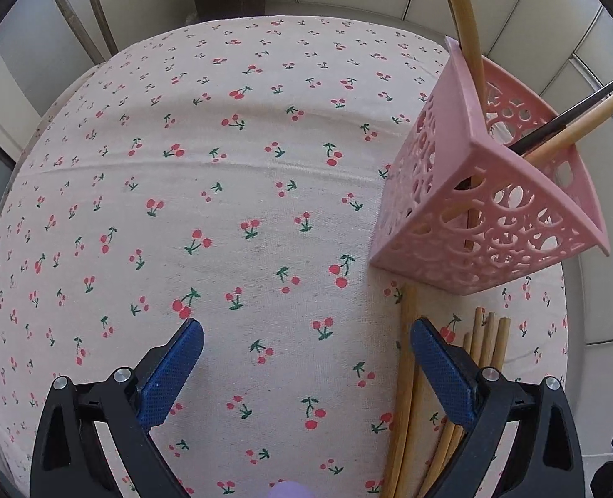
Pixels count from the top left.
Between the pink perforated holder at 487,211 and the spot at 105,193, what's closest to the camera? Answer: pink perforated holder at 487,211
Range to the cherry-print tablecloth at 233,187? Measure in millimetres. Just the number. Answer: 150
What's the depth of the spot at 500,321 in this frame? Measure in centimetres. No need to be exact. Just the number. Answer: 13
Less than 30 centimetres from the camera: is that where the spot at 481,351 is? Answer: Yes
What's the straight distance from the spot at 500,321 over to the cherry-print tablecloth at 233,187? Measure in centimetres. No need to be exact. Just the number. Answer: 20
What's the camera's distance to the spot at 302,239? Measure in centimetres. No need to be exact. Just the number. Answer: 14
